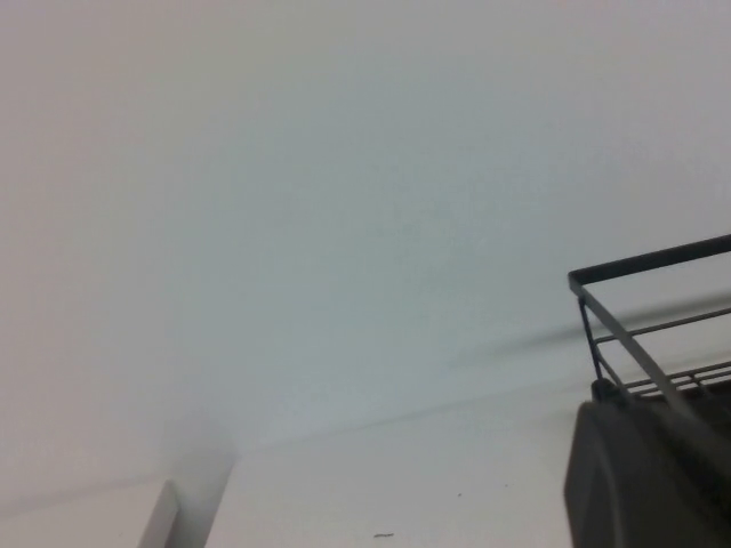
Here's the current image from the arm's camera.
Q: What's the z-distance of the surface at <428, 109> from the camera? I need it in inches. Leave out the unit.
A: 20.5
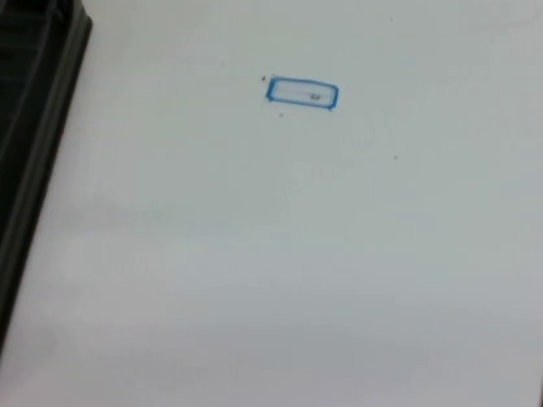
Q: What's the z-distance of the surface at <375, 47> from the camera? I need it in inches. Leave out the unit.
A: 17.1
